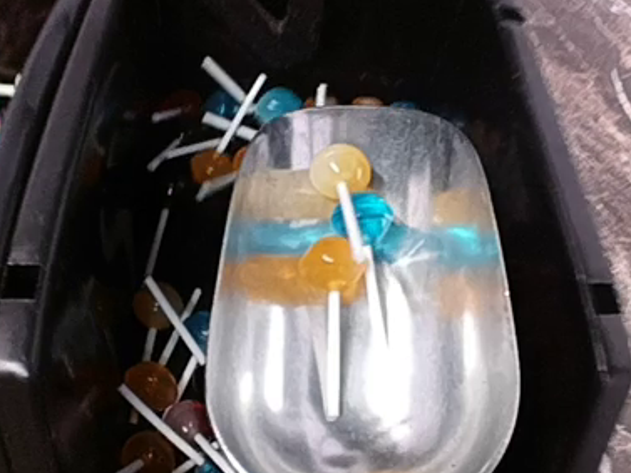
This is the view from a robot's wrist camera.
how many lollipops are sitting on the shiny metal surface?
three
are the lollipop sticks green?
no, they're white
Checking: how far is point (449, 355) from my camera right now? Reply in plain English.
Depth: 10.3 centimetres.
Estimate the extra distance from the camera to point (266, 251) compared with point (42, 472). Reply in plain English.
By about 2.8 centimetres.
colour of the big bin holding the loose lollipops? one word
black
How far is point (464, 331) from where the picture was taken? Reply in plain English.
It's about 10.5 centimetres away.
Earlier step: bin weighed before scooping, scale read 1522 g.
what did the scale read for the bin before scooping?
1522 g
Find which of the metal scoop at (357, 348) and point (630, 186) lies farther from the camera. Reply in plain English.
Point (630, 186) is further.
